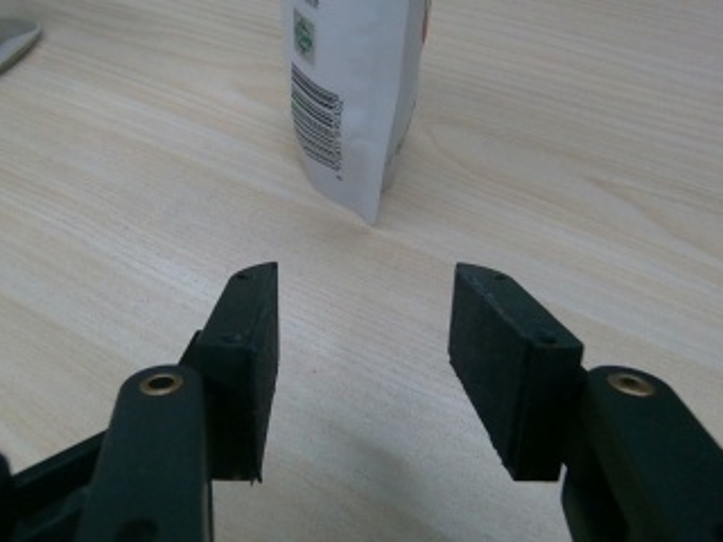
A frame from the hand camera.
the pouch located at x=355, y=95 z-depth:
14.2 centimeters
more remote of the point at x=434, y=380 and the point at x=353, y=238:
The point at x=353, y=238
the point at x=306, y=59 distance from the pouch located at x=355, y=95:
2.0 centimeters
